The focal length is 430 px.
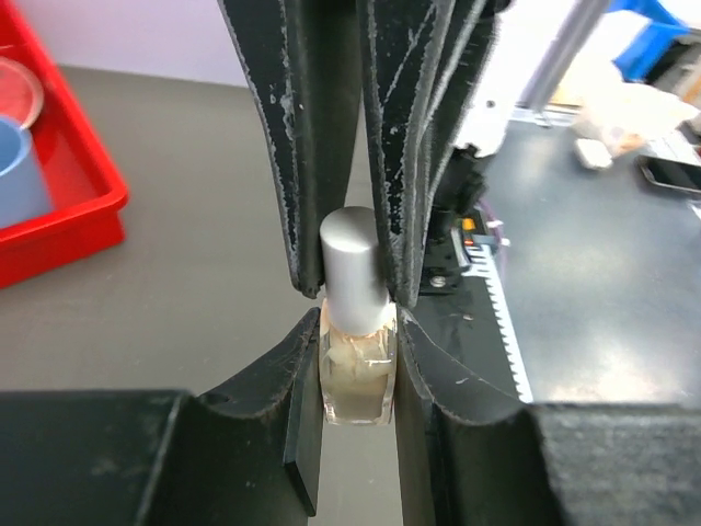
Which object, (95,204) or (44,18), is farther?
(44,18)

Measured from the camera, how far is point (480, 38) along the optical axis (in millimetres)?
107

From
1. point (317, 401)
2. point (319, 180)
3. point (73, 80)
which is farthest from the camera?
point (73, 80)

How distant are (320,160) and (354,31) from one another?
0.024m

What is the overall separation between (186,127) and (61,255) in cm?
24.8

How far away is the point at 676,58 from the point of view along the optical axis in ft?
4.277

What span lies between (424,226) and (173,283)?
1.300 ft

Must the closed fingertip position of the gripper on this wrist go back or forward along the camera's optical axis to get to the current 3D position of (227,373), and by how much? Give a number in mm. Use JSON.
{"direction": "forward", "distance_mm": 249}

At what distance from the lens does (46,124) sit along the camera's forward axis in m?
0.527

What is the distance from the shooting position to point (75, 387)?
36.7cm

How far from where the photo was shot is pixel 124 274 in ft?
1.433

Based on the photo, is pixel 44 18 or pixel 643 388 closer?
pixel 643 388

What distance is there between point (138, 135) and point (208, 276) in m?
0.243

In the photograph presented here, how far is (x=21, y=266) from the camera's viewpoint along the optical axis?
39.5 centimetres

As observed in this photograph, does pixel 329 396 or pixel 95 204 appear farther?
pixel 95 204

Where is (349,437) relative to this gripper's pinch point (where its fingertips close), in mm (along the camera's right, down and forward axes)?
(-7, 138, 236)

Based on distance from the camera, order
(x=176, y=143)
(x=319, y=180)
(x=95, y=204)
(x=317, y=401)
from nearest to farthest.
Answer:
1. (x=319, y=180)
2. (x=317, y=401)
3. (x=95, y=204)
4. (x=176, y=143)

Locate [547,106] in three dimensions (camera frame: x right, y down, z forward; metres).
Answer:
(0.340, -0.279, 0.756)

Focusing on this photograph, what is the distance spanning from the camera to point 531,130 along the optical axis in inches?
28.22

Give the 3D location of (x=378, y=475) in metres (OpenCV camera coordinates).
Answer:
(0.019, 0.184, 0.371)

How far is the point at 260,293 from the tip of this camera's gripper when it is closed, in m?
0.321

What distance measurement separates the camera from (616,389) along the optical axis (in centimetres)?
45.9

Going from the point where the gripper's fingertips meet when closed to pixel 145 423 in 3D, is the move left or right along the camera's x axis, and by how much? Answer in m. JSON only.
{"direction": "left", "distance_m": 0.018}

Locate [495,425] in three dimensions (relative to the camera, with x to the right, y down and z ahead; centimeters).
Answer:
(1.3, 1.5, 4.1)

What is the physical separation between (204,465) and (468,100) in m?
0.101

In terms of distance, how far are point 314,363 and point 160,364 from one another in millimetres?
341

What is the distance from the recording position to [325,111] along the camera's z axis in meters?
0.082
